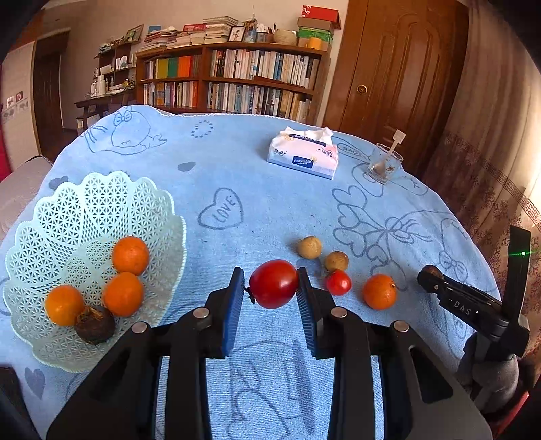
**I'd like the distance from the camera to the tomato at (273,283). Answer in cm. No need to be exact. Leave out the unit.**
10

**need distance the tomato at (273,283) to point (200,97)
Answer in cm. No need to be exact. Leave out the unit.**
162

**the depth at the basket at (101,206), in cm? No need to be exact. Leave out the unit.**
20

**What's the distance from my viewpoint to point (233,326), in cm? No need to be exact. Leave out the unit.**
8

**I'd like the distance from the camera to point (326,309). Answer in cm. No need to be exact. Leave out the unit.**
8

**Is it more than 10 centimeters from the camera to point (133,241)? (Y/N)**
Y

